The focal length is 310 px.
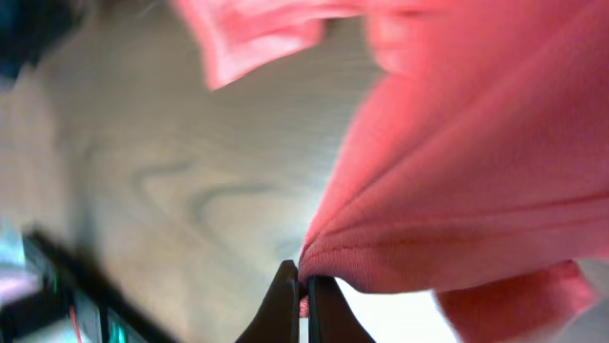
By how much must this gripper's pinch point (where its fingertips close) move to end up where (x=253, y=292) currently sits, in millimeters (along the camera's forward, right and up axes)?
(148, -38, -61)

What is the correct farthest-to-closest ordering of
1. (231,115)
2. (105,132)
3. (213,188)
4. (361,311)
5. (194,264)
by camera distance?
(105,132) → (194,264) → (213,188) → (231,115) → (361,311)

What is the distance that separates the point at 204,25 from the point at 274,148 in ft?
0.35

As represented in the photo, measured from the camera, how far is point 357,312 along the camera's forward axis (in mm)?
189

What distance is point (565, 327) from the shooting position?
128 millimetres

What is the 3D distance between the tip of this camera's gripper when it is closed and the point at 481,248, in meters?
0.09

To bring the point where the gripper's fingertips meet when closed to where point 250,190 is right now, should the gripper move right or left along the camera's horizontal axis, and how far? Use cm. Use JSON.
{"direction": "left", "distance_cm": 3.7}

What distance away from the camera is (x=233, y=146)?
229 mm

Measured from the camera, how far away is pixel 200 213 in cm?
26.5

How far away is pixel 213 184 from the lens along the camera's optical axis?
0.815ft

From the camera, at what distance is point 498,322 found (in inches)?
5.35

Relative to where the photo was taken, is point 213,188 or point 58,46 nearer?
point 213,188

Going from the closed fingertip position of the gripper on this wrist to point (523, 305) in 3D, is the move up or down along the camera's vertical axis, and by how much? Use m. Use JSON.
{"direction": "down", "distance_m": 0.023}

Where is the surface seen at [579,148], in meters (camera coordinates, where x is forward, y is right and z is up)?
(0.114, 0.104, 0.008)

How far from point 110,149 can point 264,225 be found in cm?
22.4

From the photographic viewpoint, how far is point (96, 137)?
354 millimetres

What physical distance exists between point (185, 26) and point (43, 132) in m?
0.36

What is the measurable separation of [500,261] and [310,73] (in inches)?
5.32

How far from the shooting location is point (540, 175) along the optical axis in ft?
0.40

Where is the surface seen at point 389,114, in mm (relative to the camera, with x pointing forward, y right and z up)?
(157, 45, 28)

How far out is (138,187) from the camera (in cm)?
31.7

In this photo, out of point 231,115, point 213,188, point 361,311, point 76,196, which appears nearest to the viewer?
point 361,311

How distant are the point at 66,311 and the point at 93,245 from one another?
0.300 feet

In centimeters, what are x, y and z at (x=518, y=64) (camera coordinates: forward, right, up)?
(12.3, 8.7, 4.2)

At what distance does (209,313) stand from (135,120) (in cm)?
19.7

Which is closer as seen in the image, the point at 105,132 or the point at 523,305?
the point at 523,305

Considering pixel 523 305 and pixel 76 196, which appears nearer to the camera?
pixel 523 305
